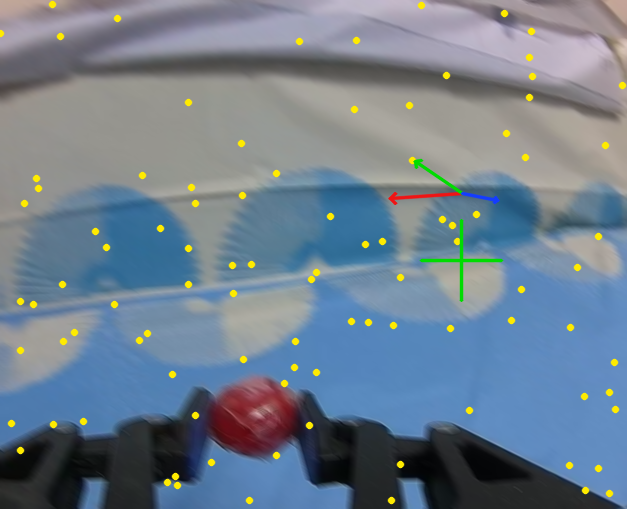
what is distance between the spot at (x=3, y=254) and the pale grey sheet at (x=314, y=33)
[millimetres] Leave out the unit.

538

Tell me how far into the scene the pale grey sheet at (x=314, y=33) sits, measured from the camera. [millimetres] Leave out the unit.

538

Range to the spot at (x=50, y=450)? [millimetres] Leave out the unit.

69

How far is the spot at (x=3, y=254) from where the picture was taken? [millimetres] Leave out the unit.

491

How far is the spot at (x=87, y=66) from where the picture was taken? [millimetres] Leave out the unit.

476

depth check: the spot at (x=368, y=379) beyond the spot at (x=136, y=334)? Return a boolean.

False

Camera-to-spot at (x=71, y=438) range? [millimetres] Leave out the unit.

77

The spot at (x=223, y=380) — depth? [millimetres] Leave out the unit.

432

